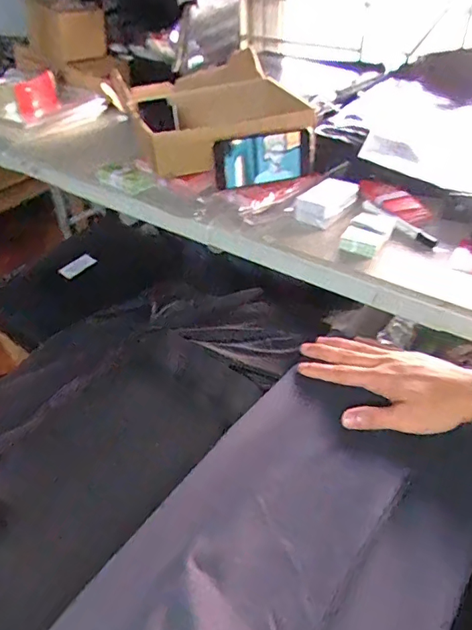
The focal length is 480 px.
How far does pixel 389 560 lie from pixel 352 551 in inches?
1.17

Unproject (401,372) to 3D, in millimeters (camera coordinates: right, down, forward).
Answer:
(172, 59, 498)

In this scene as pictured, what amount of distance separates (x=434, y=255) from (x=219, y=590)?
508 millimetres

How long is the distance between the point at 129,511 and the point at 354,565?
19.9 cm

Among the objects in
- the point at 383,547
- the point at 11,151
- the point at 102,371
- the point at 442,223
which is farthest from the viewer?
the point at 11,151

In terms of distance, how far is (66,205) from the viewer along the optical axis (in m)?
1.359

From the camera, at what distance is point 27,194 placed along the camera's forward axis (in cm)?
153.5

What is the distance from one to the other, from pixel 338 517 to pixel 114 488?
0.673ft

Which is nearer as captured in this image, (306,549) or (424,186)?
(306,549)

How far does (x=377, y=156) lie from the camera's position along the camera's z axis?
2.546ft

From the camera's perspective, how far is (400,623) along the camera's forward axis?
0.354m

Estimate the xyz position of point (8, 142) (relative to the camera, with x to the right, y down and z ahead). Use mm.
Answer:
(-476, -360, 1004)

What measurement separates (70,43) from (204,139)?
759mm

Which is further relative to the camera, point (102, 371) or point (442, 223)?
point (442, 223)

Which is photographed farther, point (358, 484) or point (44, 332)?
point (44, 332)

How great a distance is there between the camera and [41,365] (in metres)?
0.546

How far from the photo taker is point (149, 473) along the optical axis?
1.503ft

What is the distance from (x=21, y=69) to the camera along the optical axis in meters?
1.279

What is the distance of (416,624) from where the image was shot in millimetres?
354

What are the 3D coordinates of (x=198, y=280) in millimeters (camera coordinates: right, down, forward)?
(-99, -90, 1251)

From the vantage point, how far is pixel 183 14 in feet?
3.541

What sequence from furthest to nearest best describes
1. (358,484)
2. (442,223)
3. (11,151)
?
(11,151) → (442,223) → (358,484)

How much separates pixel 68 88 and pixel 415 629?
1282mm
